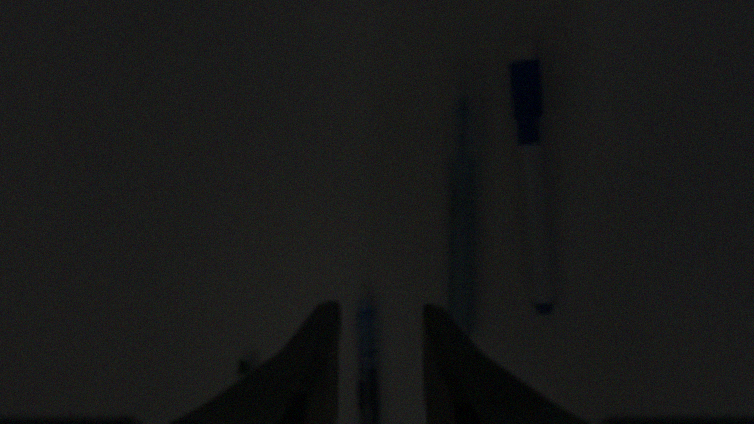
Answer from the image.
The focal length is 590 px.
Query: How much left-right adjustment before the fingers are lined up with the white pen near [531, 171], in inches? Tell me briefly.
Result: 2.4 inches right, approximately.
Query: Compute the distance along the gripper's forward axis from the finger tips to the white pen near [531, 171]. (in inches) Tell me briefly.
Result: The white pen near [531, 171]: 3.8 inches.
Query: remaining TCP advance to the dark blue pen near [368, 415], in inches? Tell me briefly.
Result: Roughly 1.3 inches.
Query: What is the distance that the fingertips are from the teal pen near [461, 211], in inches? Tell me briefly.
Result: Something like 4.4 inches.
